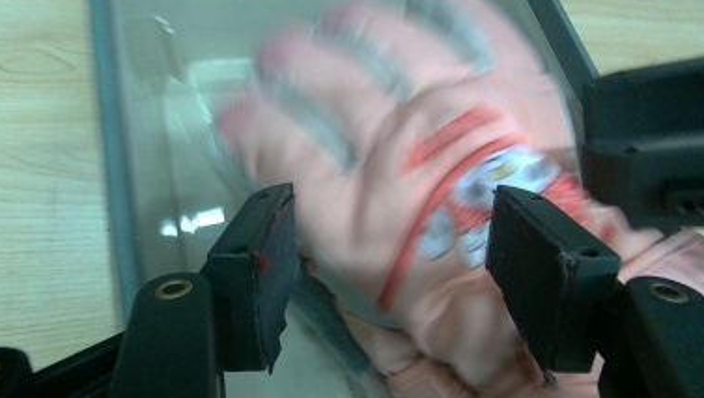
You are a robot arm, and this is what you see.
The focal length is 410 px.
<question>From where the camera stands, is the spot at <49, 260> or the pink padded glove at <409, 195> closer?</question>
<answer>The pink padded glove at <409, 195>.</answer>
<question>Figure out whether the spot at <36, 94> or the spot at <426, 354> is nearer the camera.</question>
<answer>The spot at <426, 354>.</answer>
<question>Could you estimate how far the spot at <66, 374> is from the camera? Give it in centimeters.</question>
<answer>6.0 centimeters.</answer>
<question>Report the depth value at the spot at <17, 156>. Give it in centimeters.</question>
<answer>18.4 centimeters.</answer>
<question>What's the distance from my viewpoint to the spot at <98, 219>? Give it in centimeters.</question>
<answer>18.3 centimeters.</answer>
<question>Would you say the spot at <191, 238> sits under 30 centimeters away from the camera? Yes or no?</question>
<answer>Yes.</answer>
